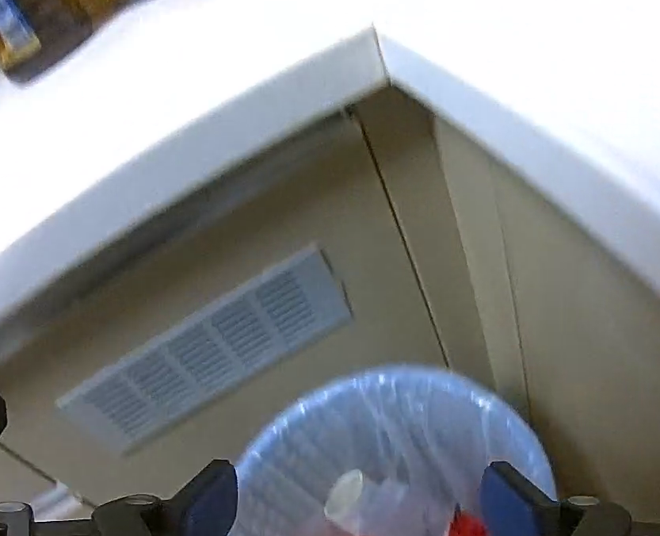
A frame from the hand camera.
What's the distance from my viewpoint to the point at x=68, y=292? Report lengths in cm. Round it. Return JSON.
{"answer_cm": 35}
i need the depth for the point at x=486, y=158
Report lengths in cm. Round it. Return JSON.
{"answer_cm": 33}
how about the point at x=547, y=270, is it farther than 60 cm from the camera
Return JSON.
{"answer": false}
